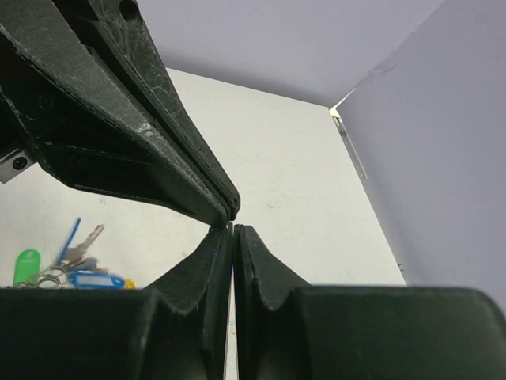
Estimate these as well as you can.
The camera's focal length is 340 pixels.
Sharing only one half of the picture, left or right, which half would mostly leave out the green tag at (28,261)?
right
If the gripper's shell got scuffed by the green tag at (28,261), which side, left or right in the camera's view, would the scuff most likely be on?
left
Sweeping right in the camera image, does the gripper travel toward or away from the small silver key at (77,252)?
away from
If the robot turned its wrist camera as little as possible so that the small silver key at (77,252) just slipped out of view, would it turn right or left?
right
